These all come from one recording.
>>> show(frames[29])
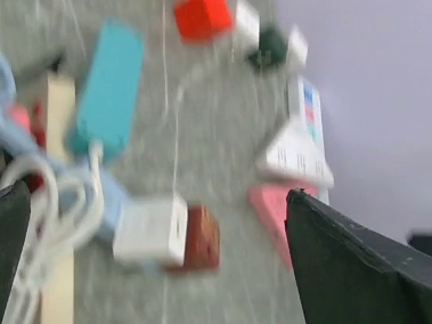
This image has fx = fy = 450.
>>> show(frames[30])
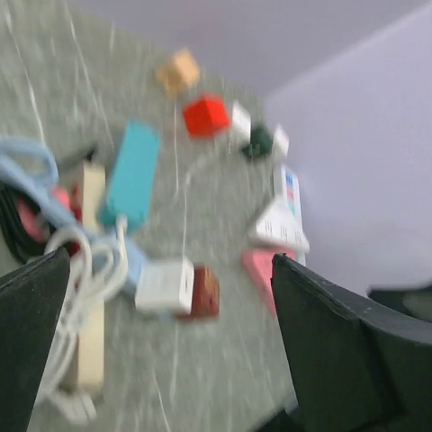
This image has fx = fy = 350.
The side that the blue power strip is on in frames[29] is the left.
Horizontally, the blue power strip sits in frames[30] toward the left.
